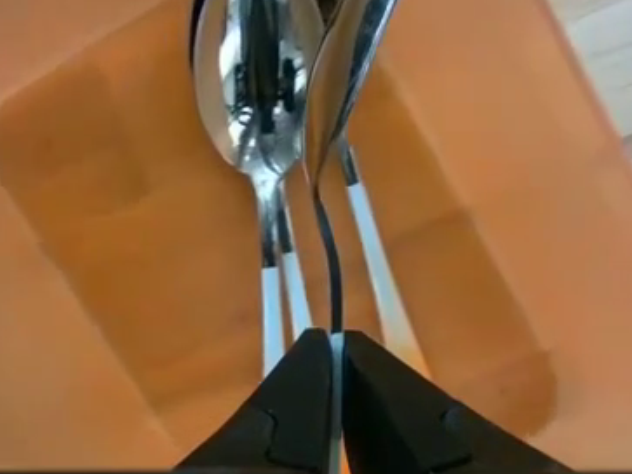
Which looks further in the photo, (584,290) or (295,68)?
(584,290)

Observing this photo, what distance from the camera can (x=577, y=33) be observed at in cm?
16.6

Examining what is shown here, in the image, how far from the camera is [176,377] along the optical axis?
163mm

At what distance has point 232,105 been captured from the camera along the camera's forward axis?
0.135 metres

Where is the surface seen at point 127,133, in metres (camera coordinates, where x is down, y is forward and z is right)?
(-0.029, 0.156, -0.053)

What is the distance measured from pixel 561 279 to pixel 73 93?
0.495 feet

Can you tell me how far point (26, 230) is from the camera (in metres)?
0.155

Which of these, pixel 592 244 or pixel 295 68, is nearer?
pixel 295 68

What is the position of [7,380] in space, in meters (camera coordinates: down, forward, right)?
(0.042, 0.158, -0.090)

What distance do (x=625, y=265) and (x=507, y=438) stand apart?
0.130 m

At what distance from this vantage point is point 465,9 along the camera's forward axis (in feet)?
0.532

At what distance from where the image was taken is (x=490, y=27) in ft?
0.535

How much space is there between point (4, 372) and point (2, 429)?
0.018 metres

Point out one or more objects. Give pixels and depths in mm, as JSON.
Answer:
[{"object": "spoon", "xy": [352, 40], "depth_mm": 101}]

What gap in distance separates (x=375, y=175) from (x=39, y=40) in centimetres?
10.0

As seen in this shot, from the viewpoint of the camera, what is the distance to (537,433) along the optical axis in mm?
175

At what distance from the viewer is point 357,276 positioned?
165 millimetres

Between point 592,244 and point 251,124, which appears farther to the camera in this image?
point 592,244
